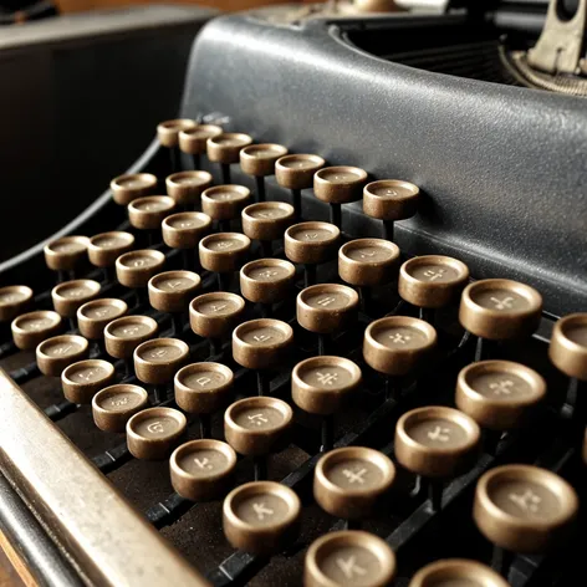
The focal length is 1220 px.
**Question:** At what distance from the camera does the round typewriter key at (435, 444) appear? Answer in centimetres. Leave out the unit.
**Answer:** 19.2

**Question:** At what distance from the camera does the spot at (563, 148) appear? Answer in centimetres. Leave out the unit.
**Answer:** 21.0

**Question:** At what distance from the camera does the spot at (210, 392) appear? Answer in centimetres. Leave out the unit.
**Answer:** 22.3

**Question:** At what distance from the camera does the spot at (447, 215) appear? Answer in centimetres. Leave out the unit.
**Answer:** 23.4

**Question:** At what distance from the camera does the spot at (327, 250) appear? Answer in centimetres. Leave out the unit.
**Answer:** 24.3

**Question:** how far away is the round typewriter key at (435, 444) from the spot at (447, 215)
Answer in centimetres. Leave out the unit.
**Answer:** 5.8

